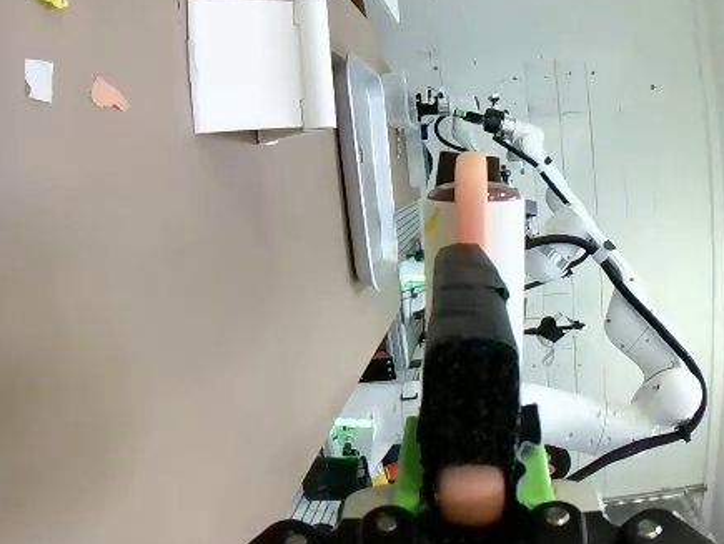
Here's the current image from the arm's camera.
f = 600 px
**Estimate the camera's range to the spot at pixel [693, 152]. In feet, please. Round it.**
12

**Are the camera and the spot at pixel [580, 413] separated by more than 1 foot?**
yes

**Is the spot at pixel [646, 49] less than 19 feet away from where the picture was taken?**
yes

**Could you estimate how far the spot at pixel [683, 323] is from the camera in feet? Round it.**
13

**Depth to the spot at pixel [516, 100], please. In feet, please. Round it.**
13

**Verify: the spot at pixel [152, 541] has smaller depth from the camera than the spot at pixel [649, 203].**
yes

